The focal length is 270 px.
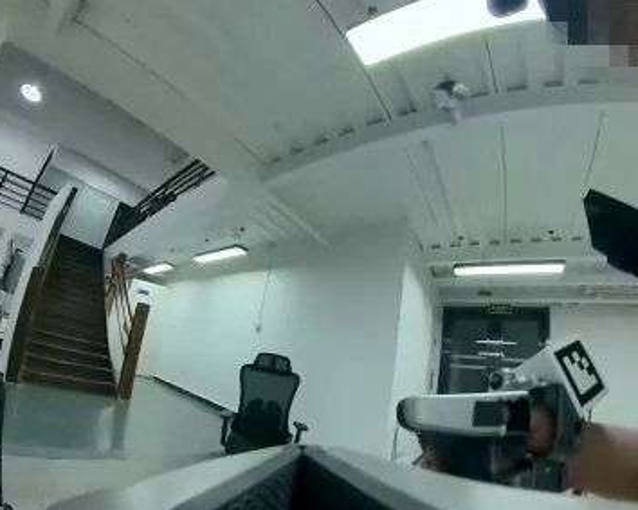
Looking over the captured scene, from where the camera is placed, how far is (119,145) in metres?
6.008

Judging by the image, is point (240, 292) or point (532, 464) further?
point (240, 292)

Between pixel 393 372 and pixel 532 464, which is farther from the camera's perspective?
pixel 393 372

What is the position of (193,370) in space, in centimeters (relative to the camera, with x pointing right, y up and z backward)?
(-210.5, -187.9, -397.6)

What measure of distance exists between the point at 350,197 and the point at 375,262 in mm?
750

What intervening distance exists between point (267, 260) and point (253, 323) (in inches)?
38.05

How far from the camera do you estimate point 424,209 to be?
282.1 cm

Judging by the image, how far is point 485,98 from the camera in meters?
1.549

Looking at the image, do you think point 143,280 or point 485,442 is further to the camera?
point 143,280

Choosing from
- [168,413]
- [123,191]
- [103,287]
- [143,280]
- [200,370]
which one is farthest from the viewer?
[123,191]

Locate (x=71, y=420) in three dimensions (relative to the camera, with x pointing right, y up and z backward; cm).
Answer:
(-211.3, -130.5, -149.1)

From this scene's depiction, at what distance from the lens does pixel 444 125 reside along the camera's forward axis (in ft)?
5.433

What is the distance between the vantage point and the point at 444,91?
1260mm

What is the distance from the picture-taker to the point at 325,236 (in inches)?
138.02

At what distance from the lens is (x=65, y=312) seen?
3225 mm

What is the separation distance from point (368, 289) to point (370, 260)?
34.3 cm

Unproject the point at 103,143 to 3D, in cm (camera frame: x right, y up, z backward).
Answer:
(-535.5, 310.3, -575.0)

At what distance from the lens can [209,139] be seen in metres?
2.150

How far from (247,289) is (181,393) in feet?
7.343

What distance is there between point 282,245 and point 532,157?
311.1 centimetres

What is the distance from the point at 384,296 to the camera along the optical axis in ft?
9.046

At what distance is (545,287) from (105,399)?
21.075 feet

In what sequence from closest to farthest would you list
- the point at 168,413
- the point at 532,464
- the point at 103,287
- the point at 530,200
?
the point at 532,464 → the point at 530,200 → the point at 168,413 → the point at 103,287
